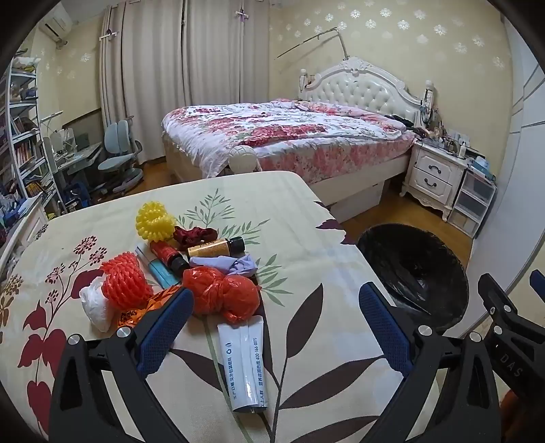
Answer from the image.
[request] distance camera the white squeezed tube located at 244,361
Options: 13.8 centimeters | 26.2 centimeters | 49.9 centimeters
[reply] 13.8 centimeters
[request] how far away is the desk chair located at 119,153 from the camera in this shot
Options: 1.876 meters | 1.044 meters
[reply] 1.876 meters
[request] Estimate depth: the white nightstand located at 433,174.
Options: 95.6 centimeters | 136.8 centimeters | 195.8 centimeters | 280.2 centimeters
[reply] 136.8 centimeters
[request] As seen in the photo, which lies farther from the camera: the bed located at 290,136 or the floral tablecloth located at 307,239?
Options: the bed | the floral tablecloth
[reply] the bed
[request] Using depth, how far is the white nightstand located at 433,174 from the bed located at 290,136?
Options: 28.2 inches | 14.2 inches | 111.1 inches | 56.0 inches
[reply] 56.0 inches
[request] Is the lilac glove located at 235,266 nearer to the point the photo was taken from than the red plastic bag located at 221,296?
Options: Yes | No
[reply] No
